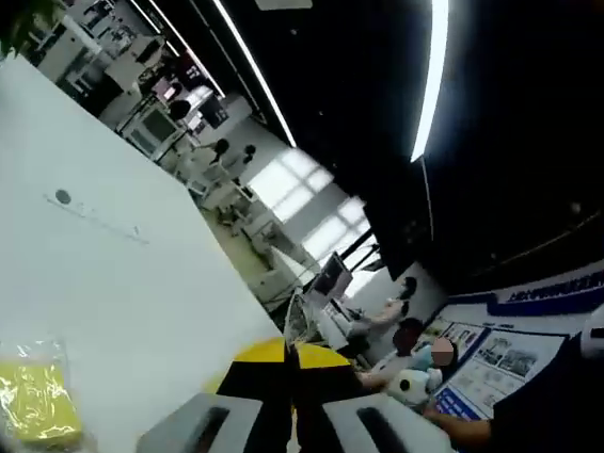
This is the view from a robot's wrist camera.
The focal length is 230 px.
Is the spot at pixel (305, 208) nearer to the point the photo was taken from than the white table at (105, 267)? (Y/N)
N
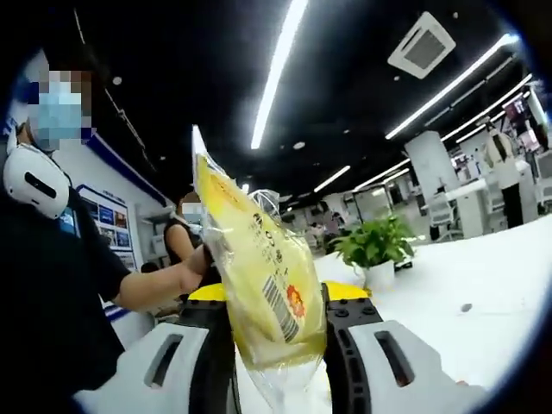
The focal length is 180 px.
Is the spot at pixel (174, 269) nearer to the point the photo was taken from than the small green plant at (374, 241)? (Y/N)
Y
